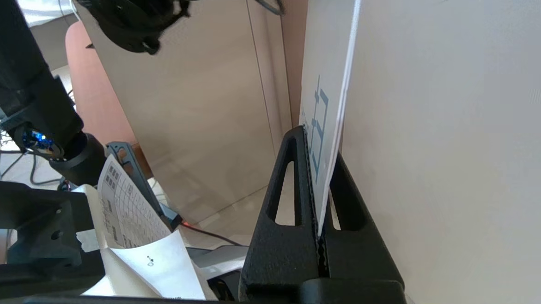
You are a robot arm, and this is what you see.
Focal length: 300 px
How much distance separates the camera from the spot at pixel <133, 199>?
~41.3cm
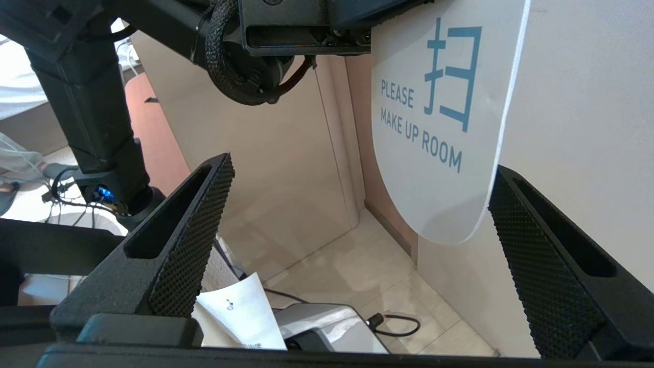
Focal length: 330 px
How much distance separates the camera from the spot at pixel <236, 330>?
~30.9cm
